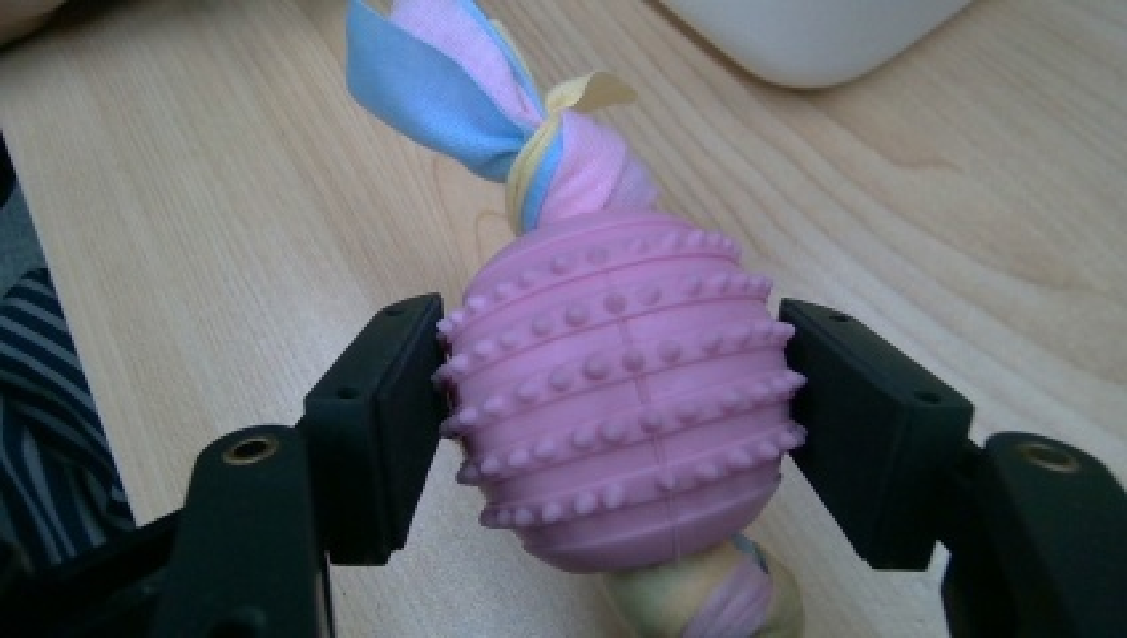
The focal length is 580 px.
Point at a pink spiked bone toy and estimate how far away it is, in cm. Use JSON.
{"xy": [620, 381], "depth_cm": 7.5}
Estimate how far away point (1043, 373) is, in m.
0.156
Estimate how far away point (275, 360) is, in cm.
18.3
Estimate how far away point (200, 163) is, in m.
0.214
